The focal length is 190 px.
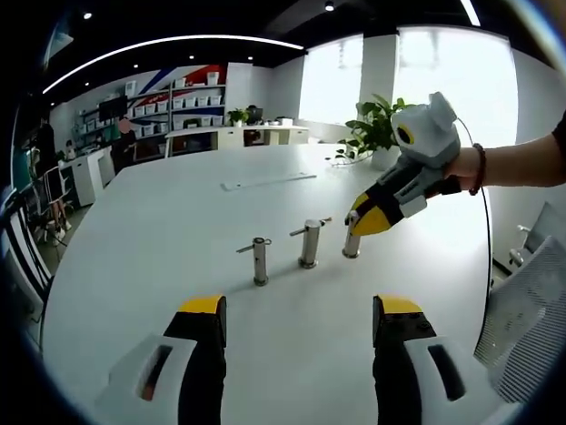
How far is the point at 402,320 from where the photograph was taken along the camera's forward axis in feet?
0.23

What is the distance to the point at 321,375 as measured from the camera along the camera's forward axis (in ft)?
0.40

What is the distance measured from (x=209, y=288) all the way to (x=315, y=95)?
14.217 feet

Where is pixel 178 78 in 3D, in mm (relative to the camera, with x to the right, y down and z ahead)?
(-2884, -3565, 3670)

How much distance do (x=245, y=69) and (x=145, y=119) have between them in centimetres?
306.9

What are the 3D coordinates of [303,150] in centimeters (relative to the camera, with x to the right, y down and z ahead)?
(11.6, -35.0, 104.6)

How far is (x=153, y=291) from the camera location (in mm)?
189

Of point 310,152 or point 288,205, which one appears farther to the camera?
point 310,152

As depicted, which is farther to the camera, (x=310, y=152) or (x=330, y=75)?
(x=330, y=75)

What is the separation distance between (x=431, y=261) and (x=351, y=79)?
3.58m

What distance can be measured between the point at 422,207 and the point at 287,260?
188 mm

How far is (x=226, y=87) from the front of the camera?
4.25 m

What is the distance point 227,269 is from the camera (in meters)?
0.24

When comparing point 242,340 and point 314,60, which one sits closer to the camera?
point 242,340

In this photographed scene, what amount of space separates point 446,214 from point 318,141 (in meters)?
3.60

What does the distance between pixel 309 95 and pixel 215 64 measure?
290.8 cm

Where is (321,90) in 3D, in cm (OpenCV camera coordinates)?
(75.8, -255.1, 338.7)

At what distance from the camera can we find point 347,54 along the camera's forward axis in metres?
2.54

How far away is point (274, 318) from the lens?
0.594 feet

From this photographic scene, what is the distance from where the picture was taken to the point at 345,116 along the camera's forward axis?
3.03 meters

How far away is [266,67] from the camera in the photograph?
454.7 cm

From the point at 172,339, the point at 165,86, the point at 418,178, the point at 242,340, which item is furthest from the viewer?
the point at 165,86

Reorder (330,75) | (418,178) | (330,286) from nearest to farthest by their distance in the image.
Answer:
(418,178), (330,286), (330,75)
